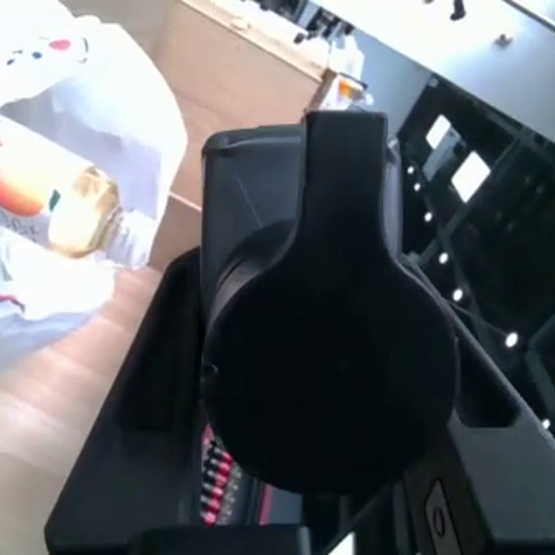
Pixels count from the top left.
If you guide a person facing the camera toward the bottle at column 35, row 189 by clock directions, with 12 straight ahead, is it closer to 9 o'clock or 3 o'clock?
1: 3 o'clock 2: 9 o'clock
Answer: 1
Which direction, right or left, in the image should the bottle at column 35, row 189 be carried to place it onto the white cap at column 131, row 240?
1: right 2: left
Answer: 1
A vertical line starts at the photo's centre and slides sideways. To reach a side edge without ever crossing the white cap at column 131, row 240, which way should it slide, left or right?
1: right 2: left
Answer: 1
